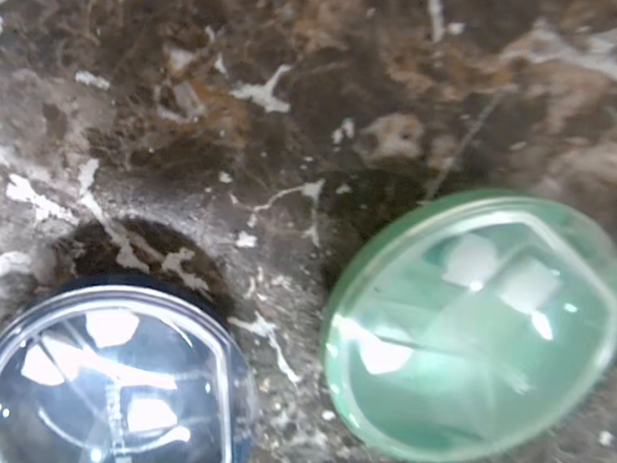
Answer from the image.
measured depth of the round green pillbox at x=476, y=324 - 6.3 in
the round navy pillbox at x=113, y=402-the spot at x=266, y=393 closer to camera - The round navy pillbox at x=113, y=402
d(the round navy pillbox at x=113, y=402, the round green pillbox at x=476, y=324) - 3.9 in
distance from camera to the spot at x=4, y=90 - 4.0 in
further back: the spot at x=522, y=178 or the spot at x=15, y=361 - The spot at x=522, y=178
depth at the spot at x=528, y=243 - 5.8 in
estimated depth of the spot at x=31, y=259 - 4.8 in
depth of the spot at x=115, y=84 - 4.4 in
